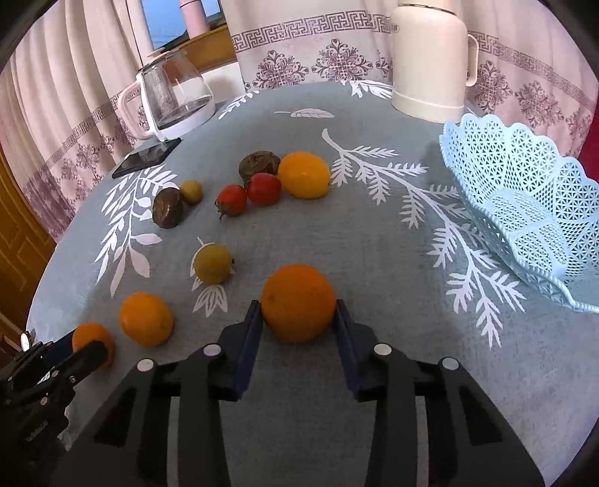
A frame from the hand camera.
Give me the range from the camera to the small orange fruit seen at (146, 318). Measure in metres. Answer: 0.12 metres.
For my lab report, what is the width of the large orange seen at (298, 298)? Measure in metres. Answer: 0.04 metres.
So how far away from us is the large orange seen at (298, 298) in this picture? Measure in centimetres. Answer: 10 centimetres.
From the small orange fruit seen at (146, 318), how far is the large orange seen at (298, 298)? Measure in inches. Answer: 4 inches.
